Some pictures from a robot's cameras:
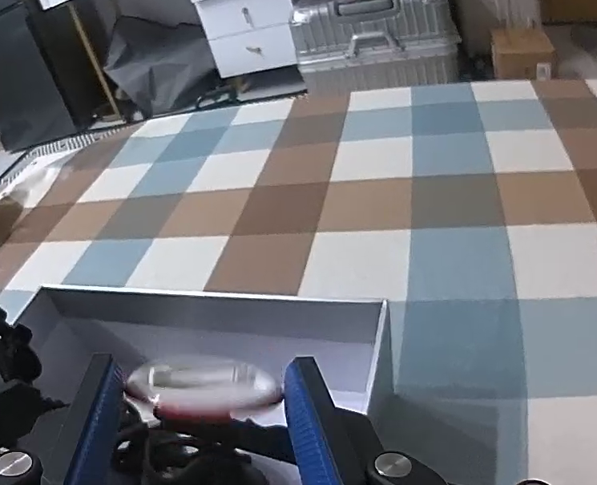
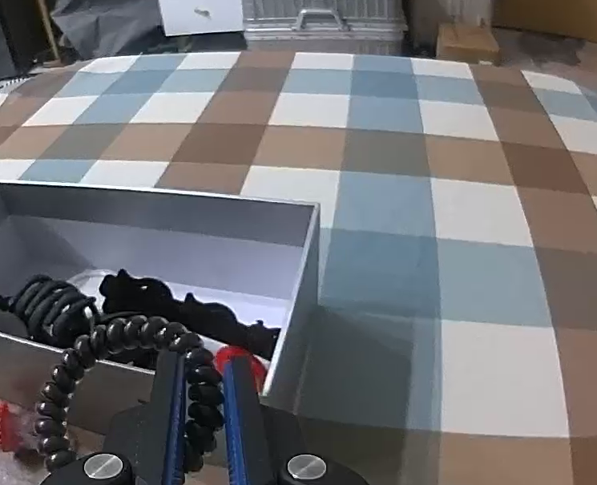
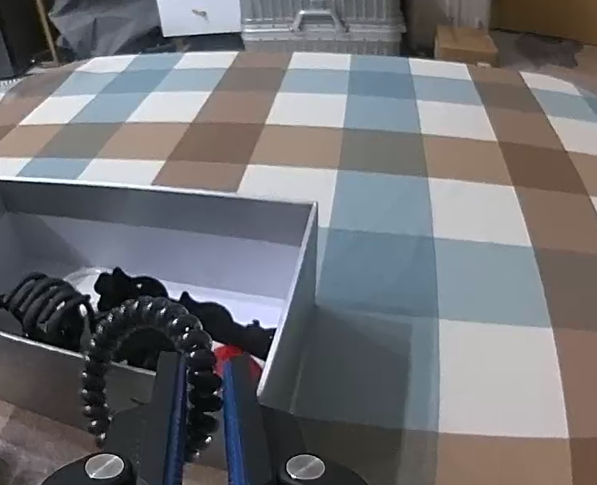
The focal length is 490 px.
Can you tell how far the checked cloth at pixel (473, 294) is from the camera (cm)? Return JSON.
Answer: {"value_cm": 25.5}
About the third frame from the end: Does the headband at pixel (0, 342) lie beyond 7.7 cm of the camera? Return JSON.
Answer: {"value": true}
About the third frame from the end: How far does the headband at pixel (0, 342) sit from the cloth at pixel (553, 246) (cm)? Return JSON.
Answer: {"value_cm": 29.6}
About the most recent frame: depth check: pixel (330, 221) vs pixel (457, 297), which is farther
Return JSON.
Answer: {"value": "pixel (330, 221)"}
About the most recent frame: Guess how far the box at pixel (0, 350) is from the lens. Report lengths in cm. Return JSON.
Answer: {"value_cm": 16.1}
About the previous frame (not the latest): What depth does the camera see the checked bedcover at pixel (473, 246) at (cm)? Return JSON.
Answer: {"value_cm": 28.5}
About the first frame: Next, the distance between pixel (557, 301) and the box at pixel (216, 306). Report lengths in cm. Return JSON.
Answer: {"value_cm": 18.1}
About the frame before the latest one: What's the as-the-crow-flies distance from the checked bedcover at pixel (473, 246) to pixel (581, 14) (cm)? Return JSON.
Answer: {"value_cm": 215.1}
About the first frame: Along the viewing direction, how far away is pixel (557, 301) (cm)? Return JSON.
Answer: {"value_cm": 24.3}
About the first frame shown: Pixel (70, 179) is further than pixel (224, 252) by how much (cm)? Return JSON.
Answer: {"value_cm": 16.5}
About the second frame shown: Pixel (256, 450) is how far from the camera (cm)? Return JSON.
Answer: {"value_cm": 8.3}
